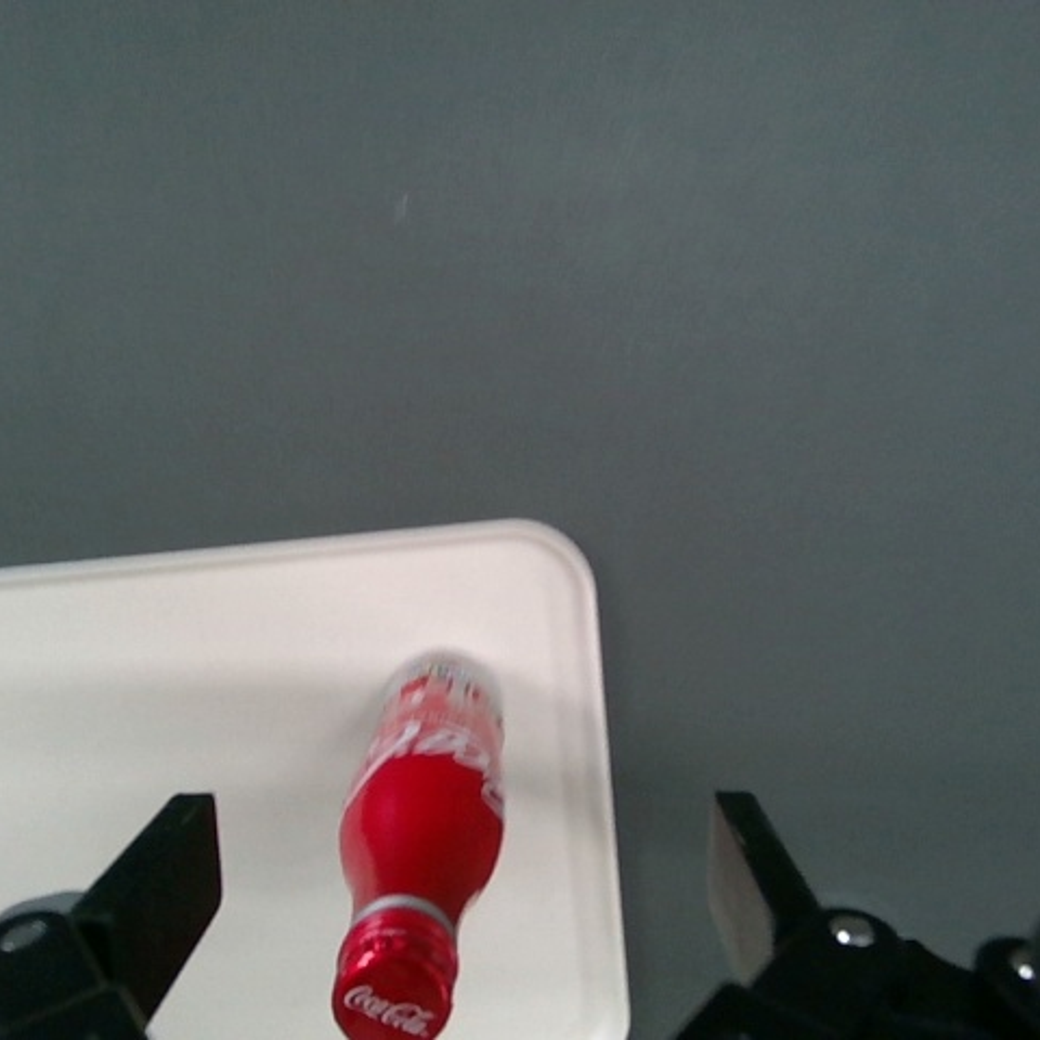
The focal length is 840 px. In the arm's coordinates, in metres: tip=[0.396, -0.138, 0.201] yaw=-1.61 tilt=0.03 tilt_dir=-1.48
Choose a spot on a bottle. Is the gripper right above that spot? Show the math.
Bottle: at (427, 837)
Going straight down, the gripper lands at: (472, 585)
Error right in the picture ≈ -0.013 m
Error up in the picture ≈ -0.050 m
Picture right, in the arm's axes = (cos(yaw), sin(yaw)) = (cos(-1.61), sin(-1.61)) = (-0.039, -0.999)
Picture up, in the arm's axes = (-sin(yaw), cos(yaw)) = (0.999, -0.039)
Move = error right × picture right + error up × picture up = -0.013 × (-0.039, -0.999) + (-0.050) × (0.999, -0.039) = (-0.049, 0.015) m
New position = tip + move = (0.396, -0.138) + (-0.049, 0.015) = (0.347, -0.123) m
Length of the move = √((-0.049)² + 0.015²) = 0.051 m
Lined up (within 0.02 m)? 0.051 ≥ 0.02, so no
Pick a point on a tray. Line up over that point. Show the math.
Tray: at (87, 692)
Going straight down, the gripper lands at: (472, 585)
Error right in the picture ≈ -0.168 m
Error up in the picture ≈ -0.043 m
Picture right, in the arm's axes = (cos(yaw), sin(yaw)) = (cos(-1.61), sin(-1.61)) = (-0.039, -0.999)
Picture up, in the arm's axes = (-sin(yaw), cos(yaw)) = (0.999, -0.039)
Move = error right × picture right + error up × picture up = -0.168 × (-0.039, -0.999) + (-0.043) × (0.999, -0.039) = (-0.036, 0.170) m
New position = tip + move = (0.396, -0.138) + (-0.036, 0.170) = (0.360, 0.032) m
Length of the move = √((-0.036)² + 0.170²) = 0.174 m
Already lined up (within 0.02 m)? 0.174 ≥ 0.02, so no
